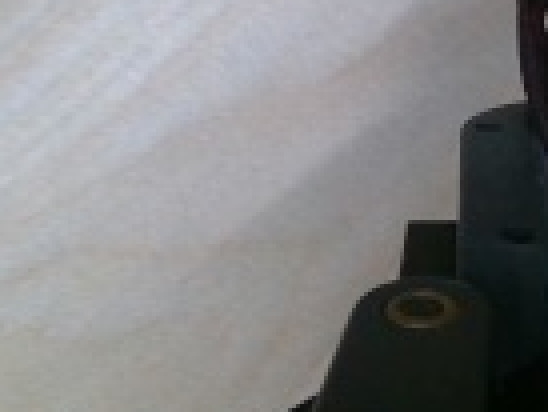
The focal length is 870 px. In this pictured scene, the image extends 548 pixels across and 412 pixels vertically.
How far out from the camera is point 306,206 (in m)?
0.12

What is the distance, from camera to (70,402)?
5.22 inches

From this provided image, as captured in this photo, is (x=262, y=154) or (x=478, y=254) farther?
(x=262, y=154)

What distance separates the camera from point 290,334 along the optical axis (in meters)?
0.12

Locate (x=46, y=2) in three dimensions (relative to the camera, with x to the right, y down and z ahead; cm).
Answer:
(-3.1, -2.9, 13.3)

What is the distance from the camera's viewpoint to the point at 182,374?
0.13m

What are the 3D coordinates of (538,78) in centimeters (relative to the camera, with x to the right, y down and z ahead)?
(2.9, -1.4, 9.3)

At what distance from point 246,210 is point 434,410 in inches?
2.57

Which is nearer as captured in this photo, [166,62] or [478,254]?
[478,254]

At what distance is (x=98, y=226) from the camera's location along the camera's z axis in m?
0.13

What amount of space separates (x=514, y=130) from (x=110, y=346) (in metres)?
0.07

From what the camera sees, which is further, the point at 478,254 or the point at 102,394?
the point at 102,394

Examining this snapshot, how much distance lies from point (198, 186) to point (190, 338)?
21mm

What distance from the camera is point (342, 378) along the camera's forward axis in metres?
0.07

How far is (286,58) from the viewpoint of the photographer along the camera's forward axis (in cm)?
12.5

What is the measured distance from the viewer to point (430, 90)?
120 mm

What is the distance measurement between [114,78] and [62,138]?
0.037 ft

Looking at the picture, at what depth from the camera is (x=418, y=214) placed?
120mm

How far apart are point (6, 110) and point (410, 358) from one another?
0.274 ft

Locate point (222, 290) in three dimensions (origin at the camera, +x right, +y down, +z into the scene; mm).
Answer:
(-6, 12, 127)

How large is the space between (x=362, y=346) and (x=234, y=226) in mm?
56
